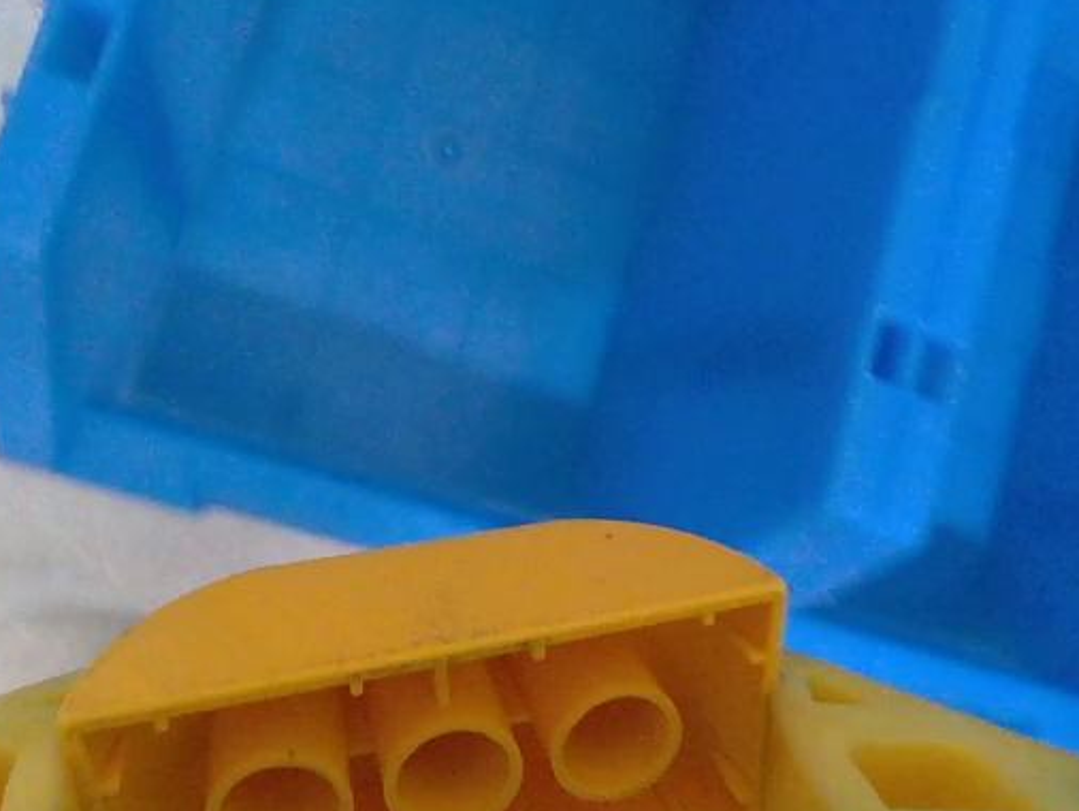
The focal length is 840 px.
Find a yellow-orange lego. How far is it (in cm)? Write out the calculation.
Location: (521, 711)
Edge pixels: (75, 785), (777, 673)
Size in pixels = sqrt((777 - 75)**2 + (785 - 673)**2) = 711 px
Actual size ~ 6.1 cm
Distance from the camera = focal length * actual size / size in pixels = 840 * 6.1 / 711 = 7.2 cm
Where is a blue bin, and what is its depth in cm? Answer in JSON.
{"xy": [421, 205], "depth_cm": 24.2}
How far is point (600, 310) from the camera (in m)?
0.253
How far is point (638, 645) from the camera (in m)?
0.082
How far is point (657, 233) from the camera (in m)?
0.245
